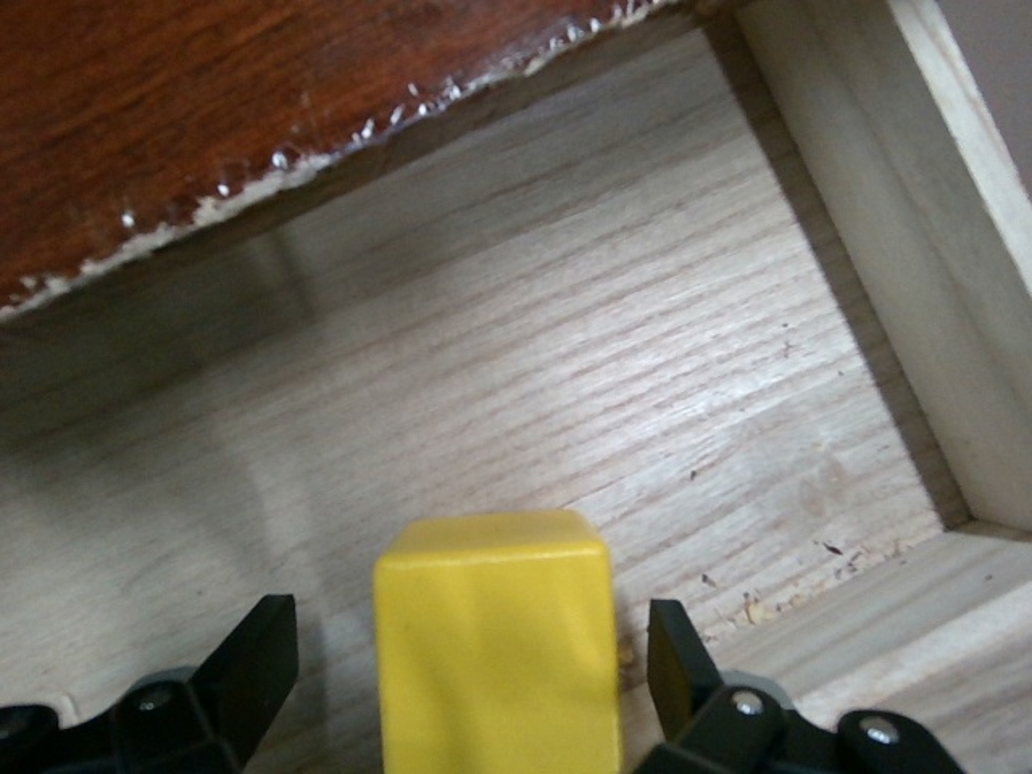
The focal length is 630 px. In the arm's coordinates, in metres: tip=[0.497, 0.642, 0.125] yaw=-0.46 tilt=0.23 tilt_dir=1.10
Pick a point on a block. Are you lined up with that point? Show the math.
Block: pixel (499, 644)
Going straight down, the gripper lands at: (478, 616)
Gap right in the image ≈ 0.006 m
Gap up in the image ≈ 0.003 m
Image right, in the arm's axes = (cos(yaw), sin(yaw)) = (cos(-0.46), sin(-0.46)) = (0.896, -0.444)
Image up, in the arm's axes = (-sin(yaw), cos(yaw)) = (0.444, 0.896)
Move = gap right * image right + gap up * image up = 0.006 * (0.896, -0.444) + 0.003 * (0.444, 0.896) = (0.007, 0.000) m
New position = tip + move = (0.497, 0.642) + (0.007, 0.000) = (0.504, 0.642) m
Length of the move = sqrt(0.007^2 + 0.000^2) = 0.007 m
Lined up (within 0.02 m)? 0.007 < 0.02, so yes
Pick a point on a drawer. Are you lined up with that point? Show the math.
Drawer: pixel (563, 355)
Going straight down, the gripper lands at: (478, 616)
Gap right in the image ≈ 0.024 m
Gap up in the image ≈ 0.070 m
Image right, in the arm's axes = (cos(yaw), sin(yaw)) = (cos(-0.46), sin(-0.46)) = (0.896, -0.444)
Image up, in the arm's axes = (-sin(yaw), cos(yaw)) = (0.444, 0.896)
Move = gap right * image right + gap up * image up = 0.024 * (0.896, -0.444) + 0.070 * (0.444, 0.896) = (0.053, 0.052) m
New position = tip + move = (0.497, 0.642) + (0.053, 0.052) = (0.550, 0.694) m
Length of the move = sqrt(0.053^2 + 0.052^2) = 0.074 m
Lined up (within 0.02 m)? 0.074 >= 0.02, so no
